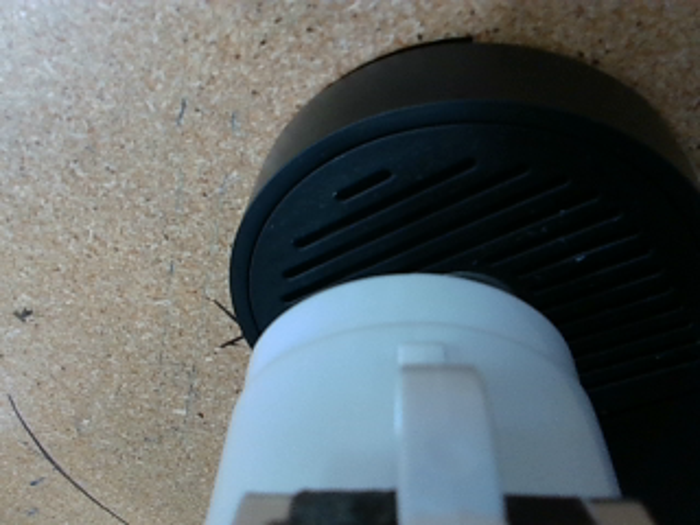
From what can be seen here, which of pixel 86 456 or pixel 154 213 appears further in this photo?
pixel 86 456

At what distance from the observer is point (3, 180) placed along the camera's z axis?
0.193 metres

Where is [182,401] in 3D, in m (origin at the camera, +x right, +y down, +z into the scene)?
(-0.067, 0.053, 0.254)

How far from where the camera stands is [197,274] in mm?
209

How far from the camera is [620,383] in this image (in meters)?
0.175

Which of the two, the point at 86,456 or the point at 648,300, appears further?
the point at 86,456

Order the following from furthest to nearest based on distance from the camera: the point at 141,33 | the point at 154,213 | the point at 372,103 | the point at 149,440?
the point at 149,440 > the point at 154,213 > the point at 141,33 > the point at 372,103

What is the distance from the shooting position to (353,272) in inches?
6.34

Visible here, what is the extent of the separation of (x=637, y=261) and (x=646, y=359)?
0.109 ft

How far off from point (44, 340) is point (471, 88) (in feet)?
0.594

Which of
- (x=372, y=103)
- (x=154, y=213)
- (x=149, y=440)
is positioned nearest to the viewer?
(x=372, y=103)

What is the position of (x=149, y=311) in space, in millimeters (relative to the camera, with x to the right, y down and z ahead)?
(-70, 16, 223)

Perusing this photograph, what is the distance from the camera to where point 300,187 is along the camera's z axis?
5.72 inches

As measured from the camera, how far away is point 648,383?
0.569ft

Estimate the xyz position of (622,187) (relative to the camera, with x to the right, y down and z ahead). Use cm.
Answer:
(5.3, -1.5, 13.6)

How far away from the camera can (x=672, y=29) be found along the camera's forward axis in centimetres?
14.5

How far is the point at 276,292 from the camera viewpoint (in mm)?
167

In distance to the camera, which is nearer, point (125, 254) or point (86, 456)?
point (125, 254)

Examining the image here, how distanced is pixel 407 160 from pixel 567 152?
0.104 feet

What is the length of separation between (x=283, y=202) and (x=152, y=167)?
5.5 cm

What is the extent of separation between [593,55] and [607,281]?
5.1 centimetres

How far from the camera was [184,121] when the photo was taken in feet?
0.570
